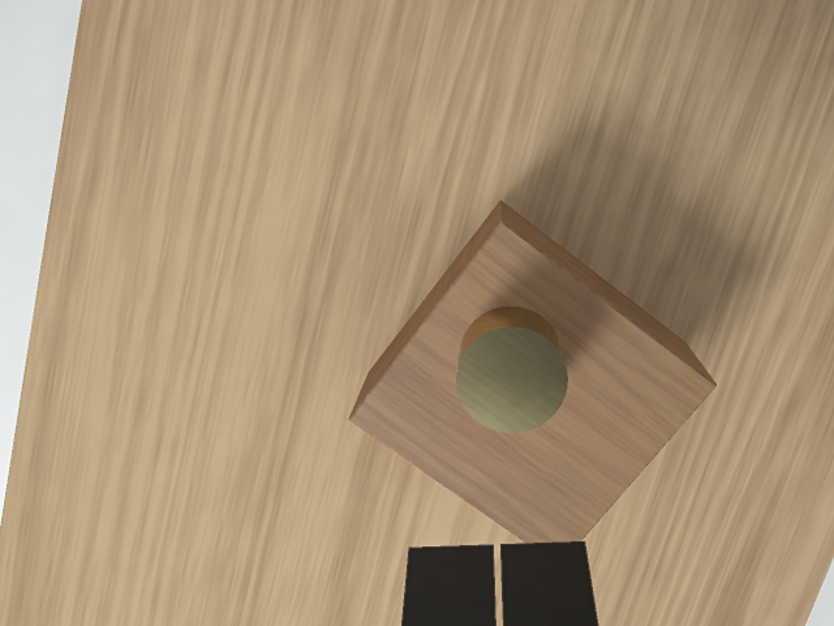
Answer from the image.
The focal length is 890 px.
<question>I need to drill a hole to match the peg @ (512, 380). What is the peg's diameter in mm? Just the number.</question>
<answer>24</answer>
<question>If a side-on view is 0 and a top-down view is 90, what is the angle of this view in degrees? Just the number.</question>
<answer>75</answer>
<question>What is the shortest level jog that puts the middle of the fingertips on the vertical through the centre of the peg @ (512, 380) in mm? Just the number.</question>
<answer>12</answer>
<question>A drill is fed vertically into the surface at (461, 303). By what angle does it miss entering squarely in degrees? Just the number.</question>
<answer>0</answer>
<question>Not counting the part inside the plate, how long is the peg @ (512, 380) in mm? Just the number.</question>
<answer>18</answer>
